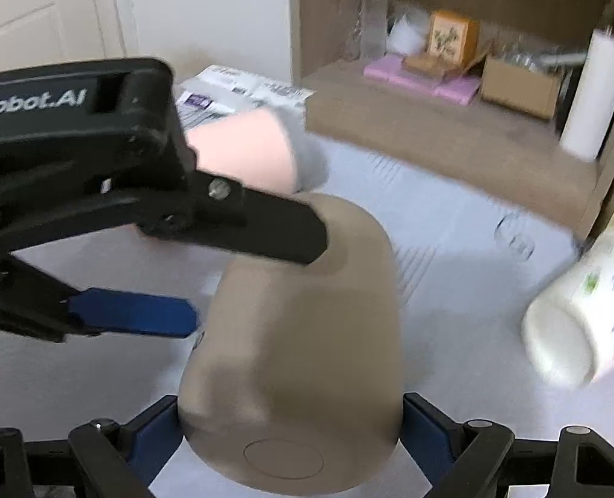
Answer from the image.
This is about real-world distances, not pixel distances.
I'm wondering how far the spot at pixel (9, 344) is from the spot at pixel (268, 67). It comes to 1.046 metres.
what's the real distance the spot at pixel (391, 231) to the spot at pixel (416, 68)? About 0.462 metres.
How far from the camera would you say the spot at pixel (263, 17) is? Its depth is about 1.014 metres.
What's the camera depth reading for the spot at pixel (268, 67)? Roughly 1.112 metres.
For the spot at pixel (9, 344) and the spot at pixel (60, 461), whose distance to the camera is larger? That would be the spot at pixel (9, 344).
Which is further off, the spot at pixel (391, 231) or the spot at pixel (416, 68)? The spot at pixel (416, 68) sits farther back.
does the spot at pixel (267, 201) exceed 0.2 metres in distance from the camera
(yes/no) no
